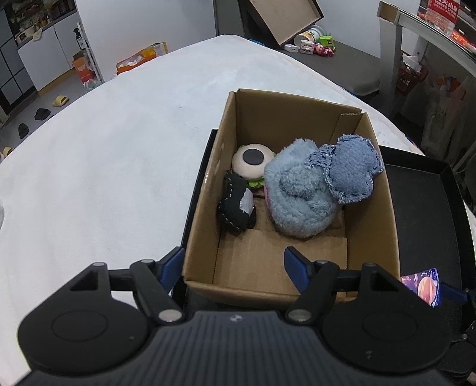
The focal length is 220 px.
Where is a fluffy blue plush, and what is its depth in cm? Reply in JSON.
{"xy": [303, 207], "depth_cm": 19.3}
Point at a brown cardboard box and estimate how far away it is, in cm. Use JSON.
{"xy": [240, 270], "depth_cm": 21.3}
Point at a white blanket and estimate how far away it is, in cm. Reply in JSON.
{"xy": [100, 185], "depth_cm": 29.3}
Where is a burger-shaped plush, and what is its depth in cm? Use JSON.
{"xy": [250, 160], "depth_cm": 24.2}
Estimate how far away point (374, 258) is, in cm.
15.3
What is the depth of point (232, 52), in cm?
49.8
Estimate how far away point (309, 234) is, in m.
0.20
